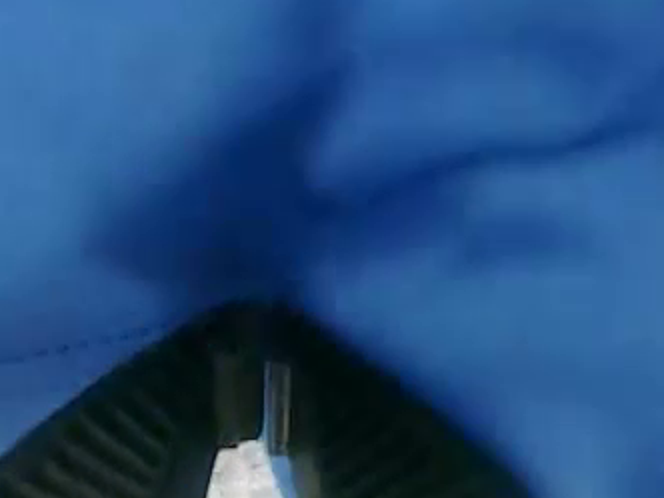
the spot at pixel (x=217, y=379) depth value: 11.8 cm
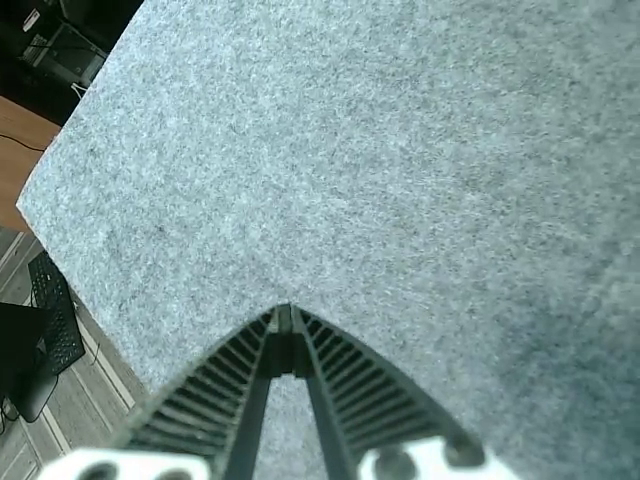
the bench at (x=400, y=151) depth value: 23.5 cm
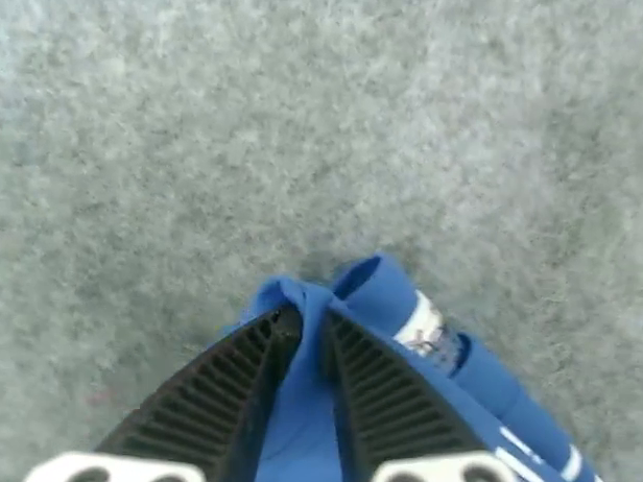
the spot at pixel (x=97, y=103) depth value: 13.4 cm
